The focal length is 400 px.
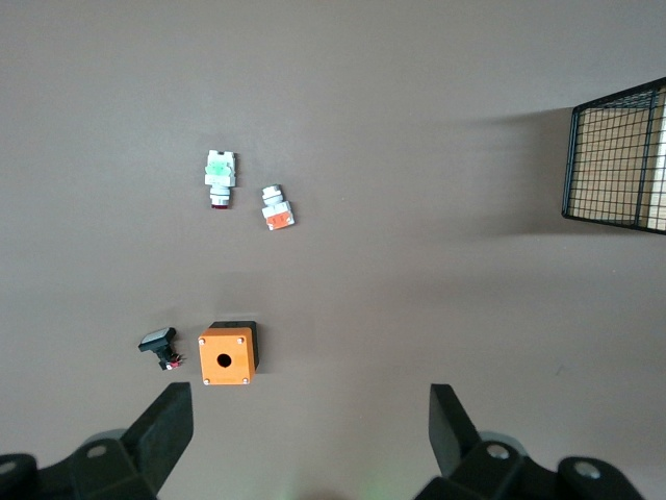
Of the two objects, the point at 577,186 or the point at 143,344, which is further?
the point at 143,344

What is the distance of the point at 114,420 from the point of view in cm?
68.9

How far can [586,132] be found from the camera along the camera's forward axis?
1.835 feet

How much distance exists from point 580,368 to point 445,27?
556mm

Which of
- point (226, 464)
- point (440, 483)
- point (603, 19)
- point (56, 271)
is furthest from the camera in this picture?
point (226, 464)

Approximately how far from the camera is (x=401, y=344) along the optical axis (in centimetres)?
64.4

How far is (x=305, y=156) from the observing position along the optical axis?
1.954ft

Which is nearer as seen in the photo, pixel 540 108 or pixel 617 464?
pixel 540 108

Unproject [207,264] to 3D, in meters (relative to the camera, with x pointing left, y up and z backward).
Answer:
(0.201, -0.015, -0.631)

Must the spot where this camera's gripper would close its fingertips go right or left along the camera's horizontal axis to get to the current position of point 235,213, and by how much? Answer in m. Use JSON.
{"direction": "left", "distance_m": 0.143}

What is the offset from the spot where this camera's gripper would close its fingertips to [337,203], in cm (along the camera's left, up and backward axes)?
(-1.2, 13.8, -44.2)

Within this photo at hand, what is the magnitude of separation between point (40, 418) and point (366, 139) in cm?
72.4

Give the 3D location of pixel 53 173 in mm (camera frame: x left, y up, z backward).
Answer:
(433, 124, -612)

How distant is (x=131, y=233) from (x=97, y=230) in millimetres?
55

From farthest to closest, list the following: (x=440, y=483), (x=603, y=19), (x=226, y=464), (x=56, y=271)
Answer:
(x=226, y=464) → (x=56, y=271) → (x=603, y=19) → (x=440, y=483)

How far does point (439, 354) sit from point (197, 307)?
39.5 centimetres

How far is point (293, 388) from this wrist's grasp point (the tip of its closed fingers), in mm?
529

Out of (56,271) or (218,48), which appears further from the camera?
(56,271)

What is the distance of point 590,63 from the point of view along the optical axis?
0.556 m

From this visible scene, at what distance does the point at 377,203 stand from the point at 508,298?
0.252m

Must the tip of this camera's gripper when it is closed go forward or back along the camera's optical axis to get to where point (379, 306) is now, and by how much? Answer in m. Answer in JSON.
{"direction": "forward", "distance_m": 0.469}

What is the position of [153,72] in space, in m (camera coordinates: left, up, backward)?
(0.265, 0.264, -0.580)

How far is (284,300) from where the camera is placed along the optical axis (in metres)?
0.637

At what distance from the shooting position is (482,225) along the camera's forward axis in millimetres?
604

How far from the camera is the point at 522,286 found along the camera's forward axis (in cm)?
61.8

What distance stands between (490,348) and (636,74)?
0.442 m

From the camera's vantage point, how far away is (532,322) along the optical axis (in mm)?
628
